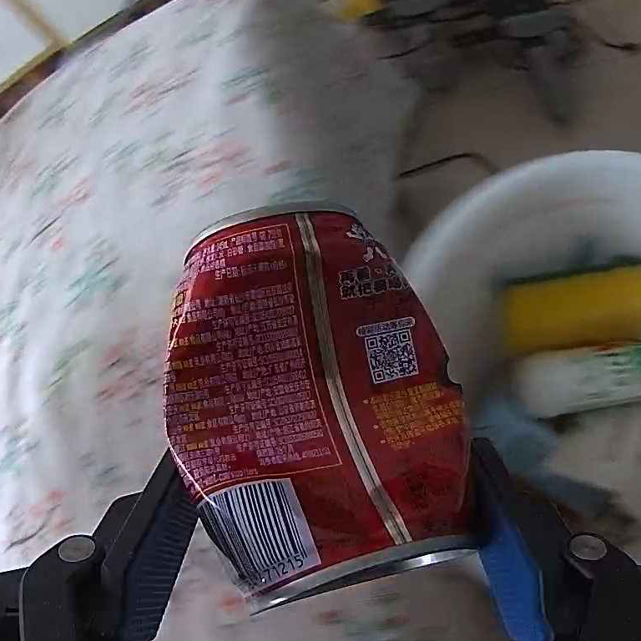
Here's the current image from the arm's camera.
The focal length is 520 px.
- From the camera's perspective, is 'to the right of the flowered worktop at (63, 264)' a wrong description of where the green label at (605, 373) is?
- No.
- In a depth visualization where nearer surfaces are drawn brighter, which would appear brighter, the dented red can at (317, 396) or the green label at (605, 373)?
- The dented red can.
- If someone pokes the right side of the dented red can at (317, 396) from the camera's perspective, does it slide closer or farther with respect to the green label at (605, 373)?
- Farther.
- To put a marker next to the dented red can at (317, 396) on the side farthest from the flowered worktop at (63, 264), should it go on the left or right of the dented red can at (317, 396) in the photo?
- Right.
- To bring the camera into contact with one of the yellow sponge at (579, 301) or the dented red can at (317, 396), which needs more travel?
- The yellow sponge.
